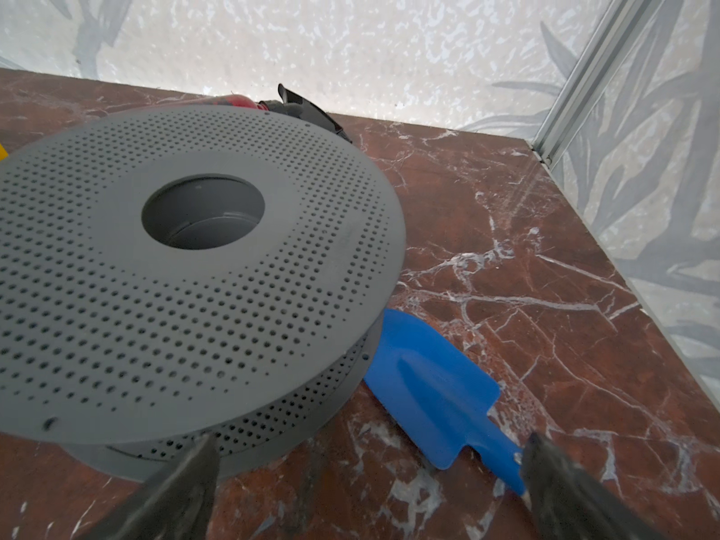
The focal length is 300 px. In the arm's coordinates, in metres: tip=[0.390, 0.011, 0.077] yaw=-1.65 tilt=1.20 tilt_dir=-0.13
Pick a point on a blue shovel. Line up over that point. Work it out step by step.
Blue shovel: at (433, 383)
Where the gripper would land: (345, 488)
Offset right in the picture ~ 0.049 m
Offset up in the picture ~ 0.046 m
Picture right, in the arm's axes = (cos(yaw), sin(yaw)) = (cos(-1.65), sin(-1.65)) = (-0.079, -0.997)
Picture up, in the arm's axes = (-sin(yaw), cos(yaw)) = (0.997, -0.079)
Move = offset right * picture right + offset up * picture up = 0.049 * (-0.079, -0.997) + 0.046 * (0.997, -0.079) = (0.042, -0.052) m
Target = tip + move = (0.390, 0.011) + (0.042, -0.052) = (0.432, -0.041) m
Length of the move = sqrt(0.042**2 + (-0.052)**2) = 0.067 m
Lined up before moving (within 0.02 m)? 0.067 >= 0.02, so no
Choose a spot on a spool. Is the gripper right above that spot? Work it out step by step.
Spool: at (86, 290)
Where the gripper would land: (345, 488)
Offset right in the picture ~ -0.103 m
Offset up in the picture ~ 0.046 m
Picture right, in the arm's axes = (cos(yaw), sin(yaw)) = (cos(-1.65), sin(-1.65)) = (-0.079, -0.997)
Picture up, in the arm's axes = (-sin(yaw), cos(yaw)) = (0.997, -0.079)
Move = offset right * picture right + offset up * picture up = -0.103 * (-0.079, -0.997) + 0.046 * (0.997, -0.079) = (0.054, 0.099) m
Target = tip + move = (0.390, 0.011) + (0.054, 0.099) = (0.444, 0.110) m
Length of the move = sqrt(0.054**2 + 0.099**2) = 0.113 m
Lined up (within 0.02 m)? 0.113 >= 0.02, so no
